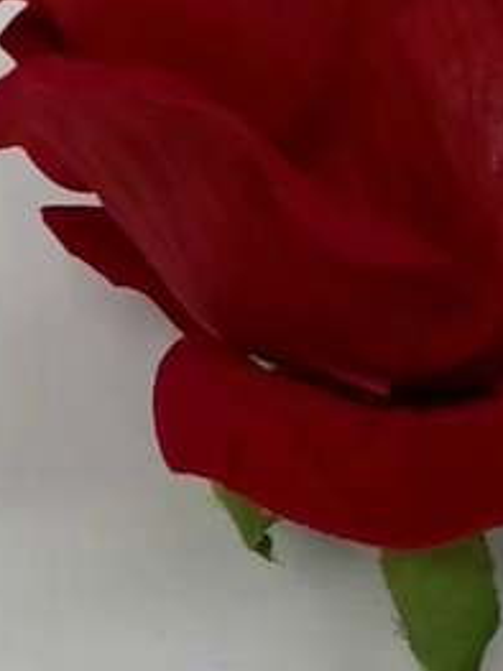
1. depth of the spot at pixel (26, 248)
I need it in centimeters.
14.9cm.
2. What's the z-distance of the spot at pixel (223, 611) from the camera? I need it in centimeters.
14.8cm.
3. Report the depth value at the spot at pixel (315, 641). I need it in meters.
0.147m.
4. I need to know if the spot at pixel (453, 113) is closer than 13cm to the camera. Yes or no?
Yes.
